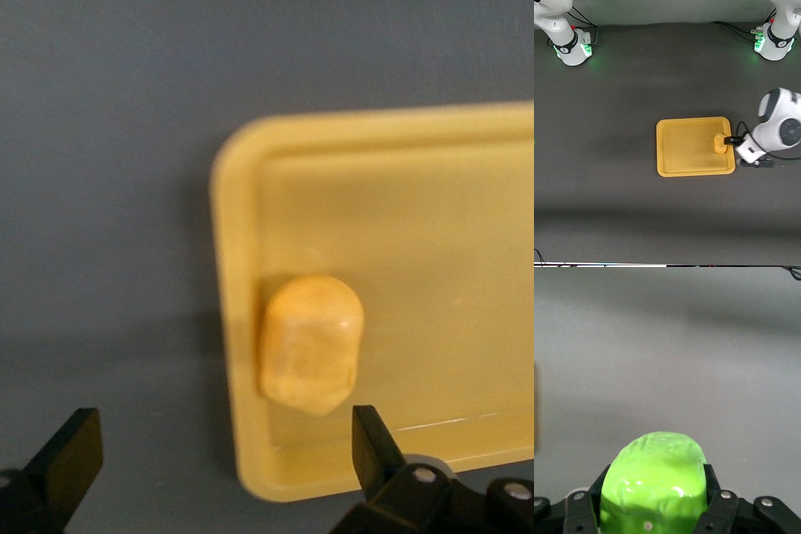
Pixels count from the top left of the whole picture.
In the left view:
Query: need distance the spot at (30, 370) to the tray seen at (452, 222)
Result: 29 cm
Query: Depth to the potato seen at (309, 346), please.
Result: 24 cm
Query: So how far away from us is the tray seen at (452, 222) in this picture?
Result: 28 cm
